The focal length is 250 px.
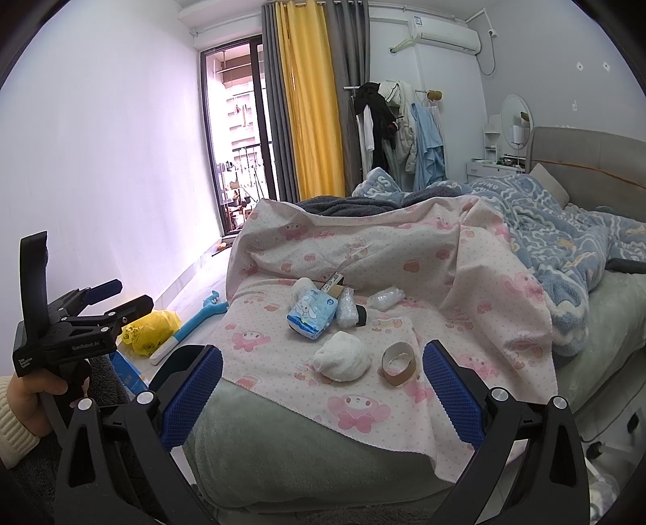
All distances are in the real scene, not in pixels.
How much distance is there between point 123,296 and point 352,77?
2417 mm

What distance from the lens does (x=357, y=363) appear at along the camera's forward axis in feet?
0.935

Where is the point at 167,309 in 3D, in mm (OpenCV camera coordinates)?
(-1026, 243, 1402)

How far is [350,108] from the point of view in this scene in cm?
179.4

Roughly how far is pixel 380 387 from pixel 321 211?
0.469 meters

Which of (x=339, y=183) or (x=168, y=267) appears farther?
(x=339, y=183)

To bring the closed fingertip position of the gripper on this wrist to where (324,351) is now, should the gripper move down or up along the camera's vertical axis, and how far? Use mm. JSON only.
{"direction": "down", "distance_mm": 60}

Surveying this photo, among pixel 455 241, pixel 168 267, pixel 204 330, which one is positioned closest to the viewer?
pixel 455 241

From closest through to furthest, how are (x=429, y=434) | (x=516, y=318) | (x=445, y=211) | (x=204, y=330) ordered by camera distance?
(x=429, y=434)
(x=516, y=318)
(x=445, y=211)
(x=204, y=330)

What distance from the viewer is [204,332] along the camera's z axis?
115.2 centimetres

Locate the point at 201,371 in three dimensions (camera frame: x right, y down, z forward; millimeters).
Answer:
(-51, 42, 89)

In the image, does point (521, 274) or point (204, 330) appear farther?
point (204, 330)

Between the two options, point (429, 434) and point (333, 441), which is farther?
point (333, 441)

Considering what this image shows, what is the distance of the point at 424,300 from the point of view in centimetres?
44.8

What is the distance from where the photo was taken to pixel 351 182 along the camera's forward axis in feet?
6.918

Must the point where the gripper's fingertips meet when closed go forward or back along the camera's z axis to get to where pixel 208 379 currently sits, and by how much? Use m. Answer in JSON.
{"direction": "back", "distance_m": 0.034}

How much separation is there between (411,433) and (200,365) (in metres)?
0.229

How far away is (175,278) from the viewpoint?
5.207 feet

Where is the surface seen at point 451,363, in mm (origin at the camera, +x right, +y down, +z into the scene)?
(55, 39, 92)

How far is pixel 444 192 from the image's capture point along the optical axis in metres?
0.497

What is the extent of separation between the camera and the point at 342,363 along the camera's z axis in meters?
0.280

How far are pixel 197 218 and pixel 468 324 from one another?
2225 mm

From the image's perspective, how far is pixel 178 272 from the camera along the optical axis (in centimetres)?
163.5

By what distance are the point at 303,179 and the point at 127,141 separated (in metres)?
1.492

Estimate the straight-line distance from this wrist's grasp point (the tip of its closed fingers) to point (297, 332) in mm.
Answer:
270

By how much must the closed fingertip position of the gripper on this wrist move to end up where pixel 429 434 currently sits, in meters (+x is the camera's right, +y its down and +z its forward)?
(0.108, 0.128, 0.067)

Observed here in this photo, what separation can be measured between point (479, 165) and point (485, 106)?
0.795m
